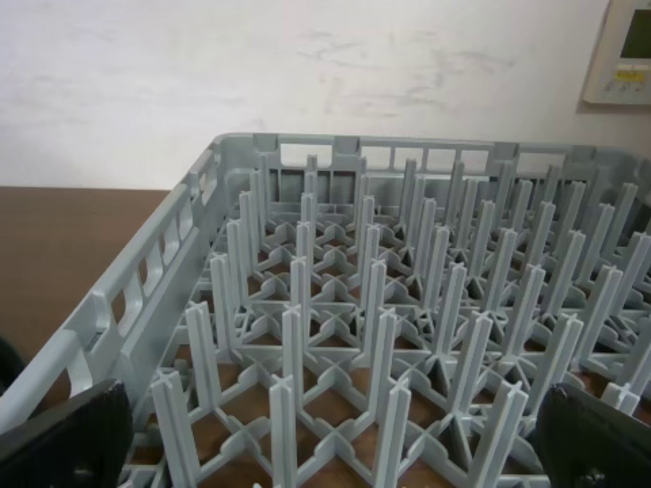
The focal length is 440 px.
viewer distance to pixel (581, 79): 54.8 cm.
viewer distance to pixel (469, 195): 52.1 cm.
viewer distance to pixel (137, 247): 26.8 cm.
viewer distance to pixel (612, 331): 36.7 cm.
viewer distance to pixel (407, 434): 27.4 cm.
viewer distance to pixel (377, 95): 56.0 cm.
